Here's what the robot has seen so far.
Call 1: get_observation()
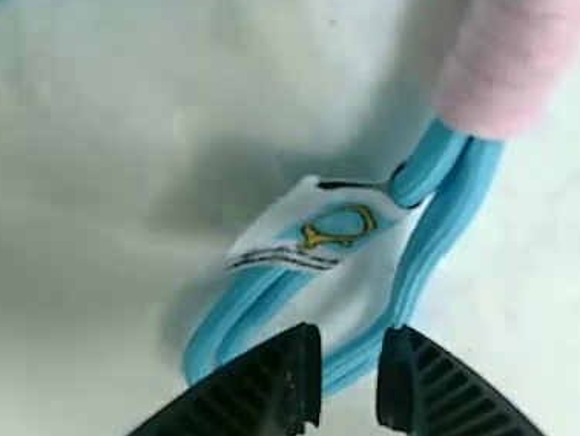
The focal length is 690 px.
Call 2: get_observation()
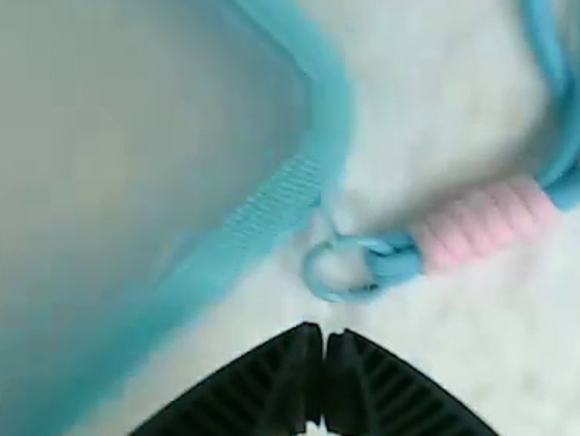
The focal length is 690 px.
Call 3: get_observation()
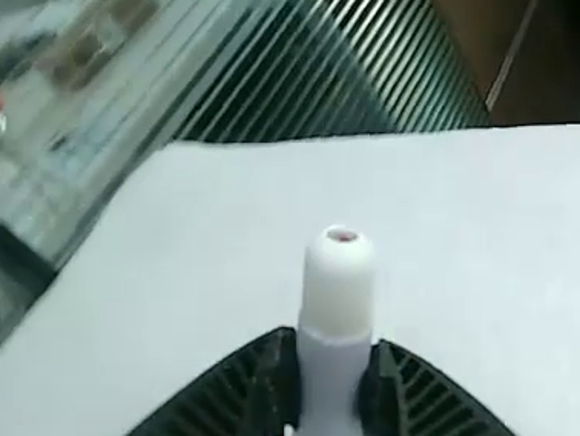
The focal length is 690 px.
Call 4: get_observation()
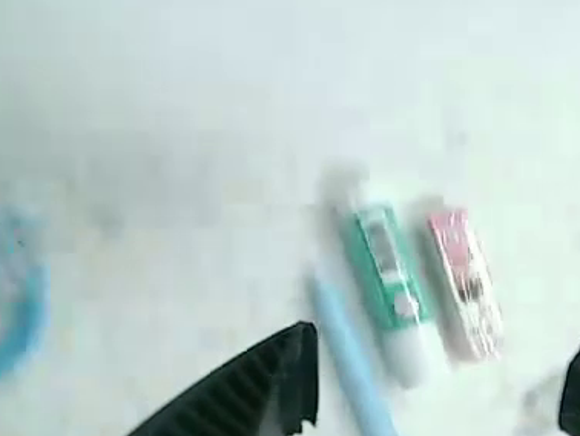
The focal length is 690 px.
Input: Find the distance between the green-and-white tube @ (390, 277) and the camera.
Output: I'd estimate 0.265m.
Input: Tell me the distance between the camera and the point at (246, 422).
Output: About 0.106m from the camera.
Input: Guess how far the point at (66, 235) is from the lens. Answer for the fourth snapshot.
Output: 0.275m.
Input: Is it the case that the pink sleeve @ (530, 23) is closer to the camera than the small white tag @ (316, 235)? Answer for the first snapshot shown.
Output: yes
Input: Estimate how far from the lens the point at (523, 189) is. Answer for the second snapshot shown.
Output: The camera is 0.169m from the point at (523, 189).
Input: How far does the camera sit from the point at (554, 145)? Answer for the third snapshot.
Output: It's 0.476m away.
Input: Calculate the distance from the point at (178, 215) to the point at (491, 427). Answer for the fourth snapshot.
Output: Close to 0.149m.
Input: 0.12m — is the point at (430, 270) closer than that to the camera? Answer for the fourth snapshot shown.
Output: no
